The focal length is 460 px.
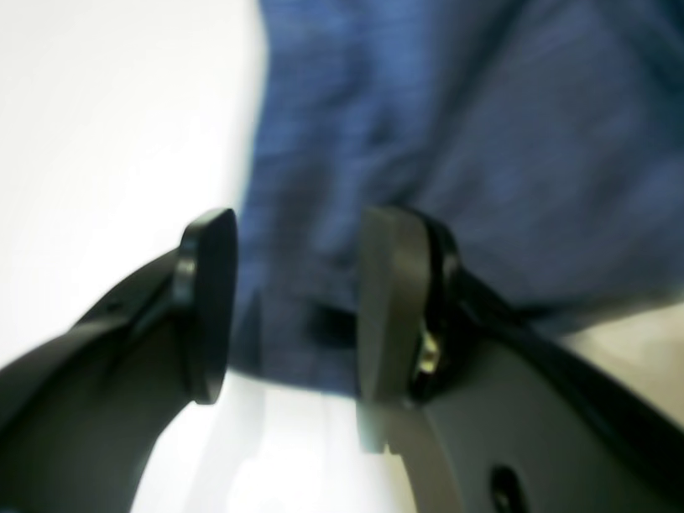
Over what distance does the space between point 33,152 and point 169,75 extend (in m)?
0.062

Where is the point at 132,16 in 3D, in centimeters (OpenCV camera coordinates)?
(-8.5, -9.7, 18.1)

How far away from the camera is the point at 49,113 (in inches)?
6.93

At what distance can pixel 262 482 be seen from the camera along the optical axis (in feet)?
0.471

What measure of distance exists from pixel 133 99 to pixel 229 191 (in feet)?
0.188

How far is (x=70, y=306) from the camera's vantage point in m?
0.155

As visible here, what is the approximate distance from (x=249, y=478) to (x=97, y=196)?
0.372 ft

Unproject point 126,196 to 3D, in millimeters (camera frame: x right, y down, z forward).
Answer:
(-79, -22, 162)

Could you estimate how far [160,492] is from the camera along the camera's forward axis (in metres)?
0.147

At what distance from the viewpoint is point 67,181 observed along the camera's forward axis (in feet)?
0.549

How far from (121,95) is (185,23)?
0.037 metres

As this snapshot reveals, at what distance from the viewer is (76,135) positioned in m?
0.172

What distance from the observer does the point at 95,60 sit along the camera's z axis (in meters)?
0.179

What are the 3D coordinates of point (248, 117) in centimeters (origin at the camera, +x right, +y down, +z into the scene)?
(-3.4, -5.0, 16.3)

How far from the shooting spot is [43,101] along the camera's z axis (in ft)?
0.584

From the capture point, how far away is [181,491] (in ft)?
0.478

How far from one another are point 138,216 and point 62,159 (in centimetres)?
4.3

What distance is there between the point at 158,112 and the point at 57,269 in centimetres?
6.9
